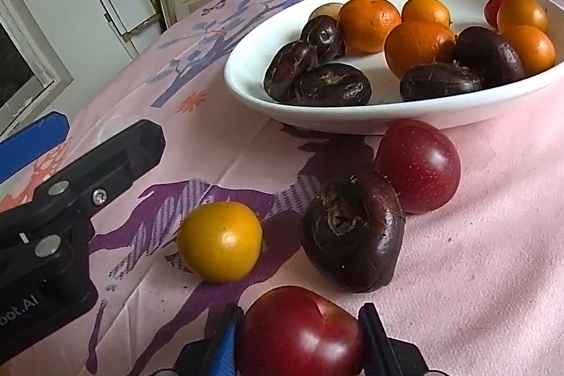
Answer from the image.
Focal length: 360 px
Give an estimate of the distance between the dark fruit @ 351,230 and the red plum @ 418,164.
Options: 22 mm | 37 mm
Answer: 37 mm
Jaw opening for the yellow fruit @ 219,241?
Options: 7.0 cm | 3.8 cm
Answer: 3.8 cm
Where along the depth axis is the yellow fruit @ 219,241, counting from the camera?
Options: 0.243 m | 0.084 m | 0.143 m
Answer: 0.143 m
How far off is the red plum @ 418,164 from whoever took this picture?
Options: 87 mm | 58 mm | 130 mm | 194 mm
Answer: 130 mm
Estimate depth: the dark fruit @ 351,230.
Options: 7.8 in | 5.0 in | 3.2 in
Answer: 5.0 in
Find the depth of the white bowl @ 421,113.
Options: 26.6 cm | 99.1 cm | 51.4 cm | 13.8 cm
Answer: 13.8 cm
